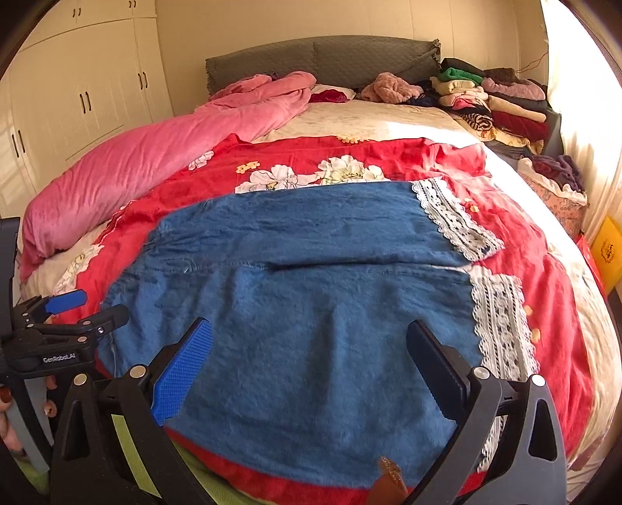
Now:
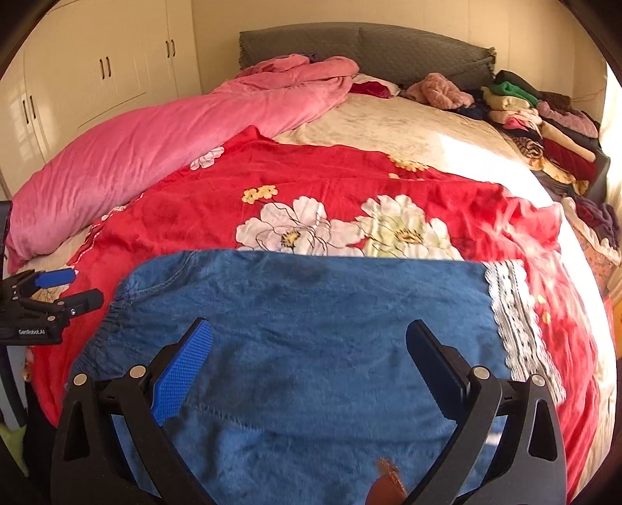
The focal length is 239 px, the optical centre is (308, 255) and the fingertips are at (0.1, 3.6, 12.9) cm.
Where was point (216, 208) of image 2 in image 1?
[218, 180]
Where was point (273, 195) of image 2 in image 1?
[257, 166]
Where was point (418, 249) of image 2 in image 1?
[358, 180]
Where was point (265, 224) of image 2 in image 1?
[254, 183]
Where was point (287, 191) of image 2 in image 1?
[266, 163]
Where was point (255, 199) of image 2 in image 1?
[245, 170]
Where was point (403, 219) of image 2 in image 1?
[348, 169]
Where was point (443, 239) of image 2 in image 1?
[378, 175]
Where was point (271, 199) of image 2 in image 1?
[256, 169]
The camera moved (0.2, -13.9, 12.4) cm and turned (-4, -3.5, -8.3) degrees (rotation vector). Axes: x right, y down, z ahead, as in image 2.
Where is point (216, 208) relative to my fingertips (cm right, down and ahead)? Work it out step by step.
Match in image 1: (218, 180)
Lens distortion: too large to triangulate
Depth ≈ 31.2 cm
Right of the camera ≈ -12.9 cm
Down from the camera ≈ -6.5 cm
From the fingertips = (right, down, depth) - fingertips = (-12.9, -6.5, 31.2) - (0.1, 3.6, 12.9) = (-13.0, -10.1, 18.3) cm
Between the fingers? no
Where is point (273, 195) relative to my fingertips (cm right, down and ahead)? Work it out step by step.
Match in image 1: (257, 166)
Lens distortion: too large to triangulate
Depth ≈ 31.6 cm
Right of the camera ≈ -4.9 cm
Down from the camera ≈ -8.2 cm
From the fingertips = (right, down, depth) - fingertips = (-4.9, -8.2, 31.6) - (0.1, 3.6, 12.9) = (-5.0, -11.8, 18.7) cm
Between the fingers? no
